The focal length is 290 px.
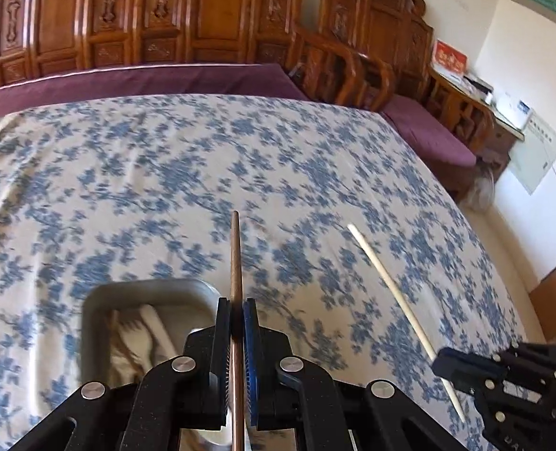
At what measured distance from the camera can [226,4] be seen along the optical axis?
95.0 centimetres

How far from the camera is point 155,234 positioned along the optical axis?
0.328 m

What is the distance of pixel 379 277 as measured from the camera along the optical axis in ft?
1.207

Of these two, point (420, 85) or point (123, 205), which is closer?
point (123, 205)

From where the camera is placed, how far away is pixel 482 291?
0.402 metres

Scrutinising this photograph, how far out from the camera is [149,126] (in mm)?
477

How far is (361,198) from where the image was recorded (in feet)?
1.544

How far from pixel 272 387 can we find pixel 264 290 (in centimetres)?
24.5

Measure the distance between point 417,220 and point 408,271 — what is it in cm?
12.6

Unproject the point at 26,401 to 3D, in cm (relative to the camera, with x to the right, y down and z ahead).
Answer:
(-22.8, 16.7, 15.8)

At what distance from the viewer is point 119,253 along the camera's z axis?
0.297 m

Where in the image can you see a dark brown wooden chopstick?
(235,254)

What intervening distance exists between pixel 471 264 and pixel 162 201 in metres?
0.517

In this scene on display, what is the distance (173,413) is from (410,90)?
5.733 ft

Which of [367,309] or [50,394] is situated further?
[367,309]

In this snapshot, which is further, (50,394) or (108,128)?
(108,128)

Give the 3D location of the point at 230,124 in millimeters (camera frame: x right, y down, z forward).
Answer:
(-87, -195, 534)

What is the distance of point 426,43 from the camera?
1.255m
